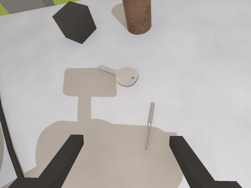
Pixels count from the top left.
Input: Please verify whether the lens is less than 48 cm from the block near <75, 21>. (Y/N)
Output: Y
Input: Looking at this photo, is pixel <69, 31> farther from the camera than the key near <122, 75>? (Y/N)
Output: Y
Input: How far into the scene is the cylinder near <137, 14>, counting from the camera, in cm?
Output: 19.7 cm
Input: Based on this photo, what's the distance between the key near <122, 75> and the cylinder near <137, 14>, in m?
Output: 0.082 m
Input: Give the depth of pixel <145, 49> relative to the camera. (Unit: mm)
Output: 210 mm
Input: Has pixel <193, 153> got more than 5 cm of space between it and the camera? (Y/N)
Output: Y
